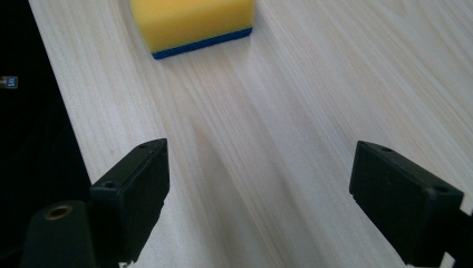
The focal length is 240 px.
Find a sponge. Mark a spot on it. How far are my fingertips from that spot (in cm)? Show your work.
Where the fingertips would meet: at (255, 148), depth ≈ 11.2 cm
Sponge: at (183, 25), depth ≈ 13.6 cm
Forward = object depth - fingertip depth = 13.6 - 11.2 = 2.4 cm
Right of the fingertips ≈ -3.8 cm
Down from the fingertips ≈ -6.8 cm
Total distance = √(forward² + right² + down²) = √(2.4² + (-3.8)² + (-6.8)²) = 8.2 cm
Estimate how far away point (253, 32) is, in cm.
16.7
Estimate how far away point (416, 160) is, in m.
0.14
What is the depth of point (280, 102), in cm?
15.4
